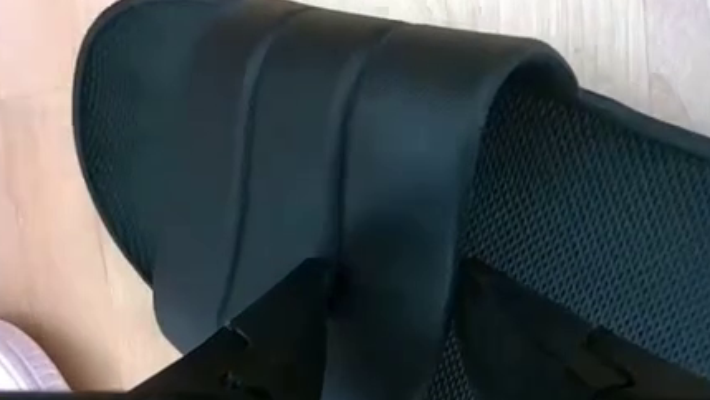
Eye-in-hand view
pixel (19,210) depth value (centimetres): 21.7
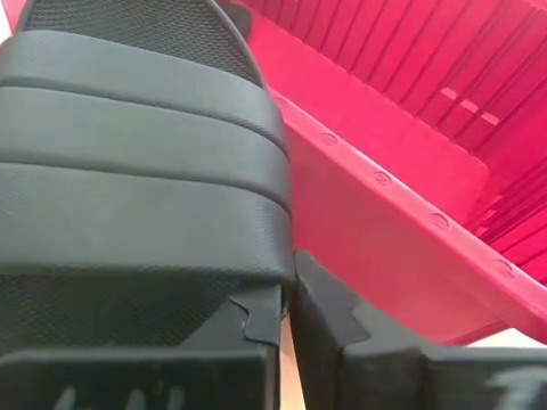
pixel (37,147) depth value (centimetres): 8.5
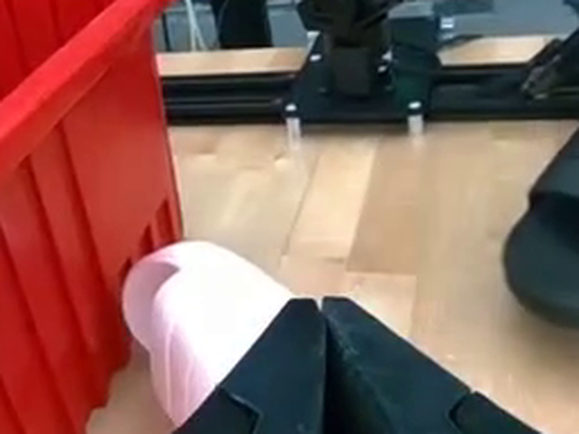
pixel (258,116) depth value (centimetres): 68.9
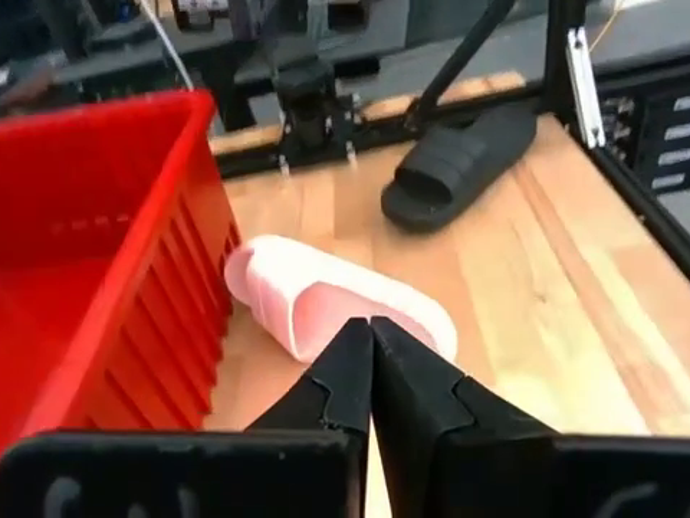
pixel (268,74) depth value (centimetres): 93.0
